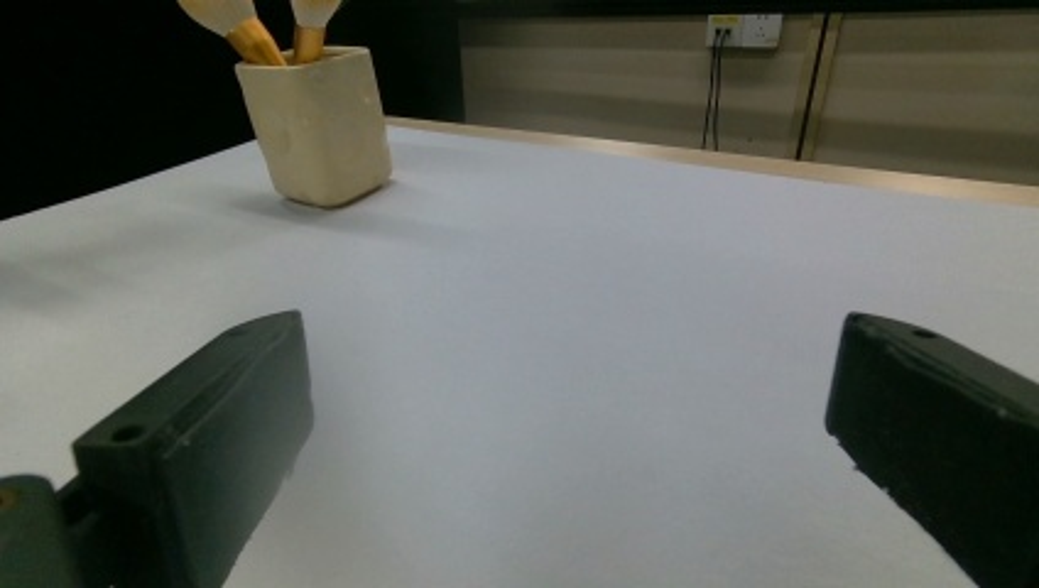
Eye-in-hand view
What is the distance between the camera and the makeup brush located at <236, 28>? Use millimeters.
380 mm

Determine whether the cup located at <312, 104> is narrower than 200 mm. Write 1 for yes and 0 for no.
1

